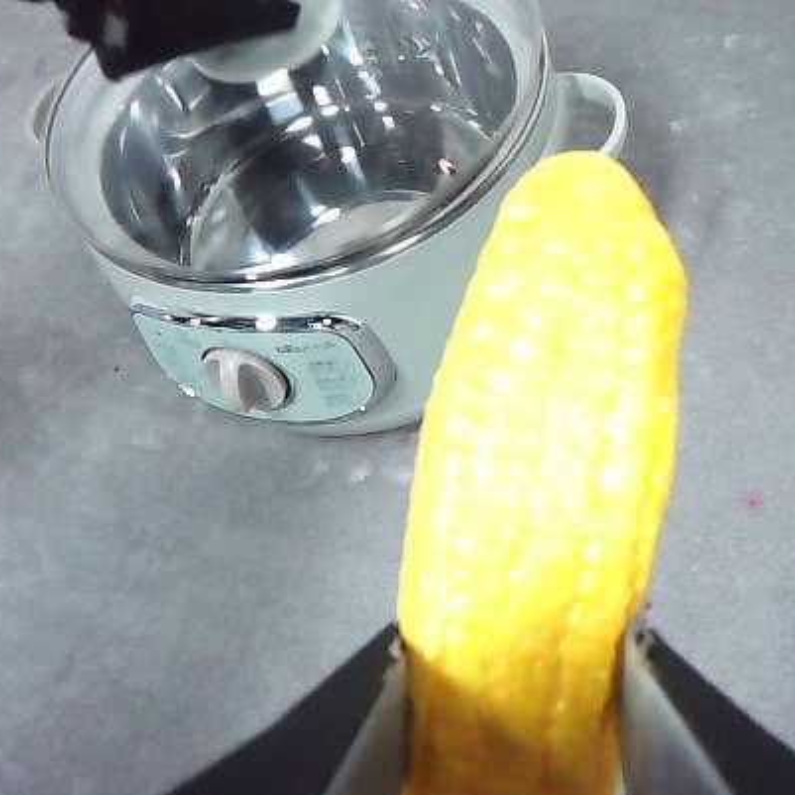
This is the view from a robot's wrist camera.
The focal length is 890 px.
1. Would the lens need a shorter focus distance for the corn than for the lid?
yes
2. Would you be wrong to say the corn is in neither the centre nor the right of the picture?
yes
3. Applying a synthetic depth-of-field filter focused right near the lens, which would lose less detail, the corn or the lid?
the corn
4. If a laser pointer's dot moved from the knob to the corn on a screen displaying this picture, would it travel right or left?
right
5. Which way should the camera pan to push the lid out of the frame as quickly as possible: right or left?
right
